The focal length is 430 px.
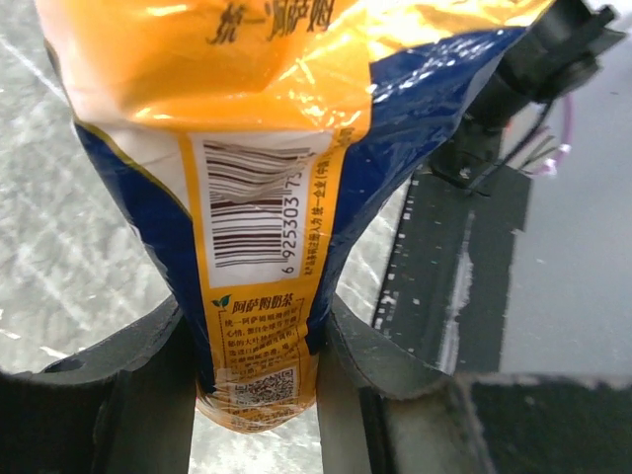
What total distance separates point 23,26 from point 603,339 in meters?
0.593

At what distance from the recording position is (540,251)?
434 millimetres

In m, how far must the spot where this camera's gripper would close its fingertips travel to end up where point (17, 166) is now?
0.266

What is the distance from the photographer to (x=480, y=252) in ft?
1.341

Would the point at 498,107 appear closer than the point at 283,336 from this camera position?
No

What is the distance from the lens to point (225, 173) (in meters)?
0.063

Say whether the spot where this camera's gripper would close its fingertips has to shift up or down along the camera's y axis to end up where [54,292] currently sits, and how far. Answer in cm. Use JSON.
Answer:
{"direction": "down", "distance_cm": 2.1}

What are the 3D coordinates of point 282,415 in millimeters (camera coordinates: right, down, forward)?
(-10, 54, 128)

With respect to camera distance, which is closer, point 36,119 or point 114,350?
point 114,350

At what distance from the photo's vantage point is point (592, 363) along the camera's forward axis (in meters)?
0.409

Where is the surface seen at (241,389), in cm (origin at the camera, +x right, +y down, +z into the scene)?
(-2.0, 4.0, 11.0)

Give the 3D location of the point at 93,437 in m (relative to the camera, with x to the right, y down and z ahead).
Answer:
(-0.030, 0.027, 0.054)

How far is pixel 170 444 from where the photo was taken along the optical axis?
9.2cm

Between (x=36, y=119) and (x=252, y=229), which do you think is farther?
(x=36, y=119)

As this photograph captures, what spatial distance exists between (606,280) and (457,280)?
17.5 cm

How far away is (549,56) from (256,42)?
1.196 ft

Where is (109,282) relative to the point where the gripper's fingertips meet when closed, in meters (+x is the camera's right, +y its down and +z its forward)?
(-0.131, 0.015, 0.148)

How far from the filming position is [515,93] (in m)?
0.403

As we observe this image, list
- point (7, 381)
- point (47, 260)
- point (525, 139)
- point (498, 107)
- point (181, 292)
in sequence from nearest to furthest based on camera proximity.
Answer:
point (7, 381), point (181, 292), point (47, 260), point (498, 107), point (525, 139)

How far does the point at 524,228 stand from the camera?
43.7 cm

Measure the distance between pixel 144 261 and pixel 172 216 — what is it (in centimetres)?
26.4

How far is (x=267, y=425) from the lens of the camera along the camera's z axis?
5.13 inches

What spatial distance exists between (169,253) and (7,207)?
0.964 ft

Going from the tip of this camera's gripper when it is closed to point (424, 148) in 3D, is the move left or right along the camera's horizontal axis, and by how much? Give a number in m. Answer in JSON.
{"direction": "right", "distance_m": 0.037}

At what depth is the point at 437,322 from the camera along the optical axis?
14.60 inches

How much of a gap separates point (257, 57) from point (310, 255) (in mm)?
39

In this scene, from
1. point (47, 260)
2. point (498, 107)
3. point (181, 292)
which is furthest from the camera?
point (498, 107)
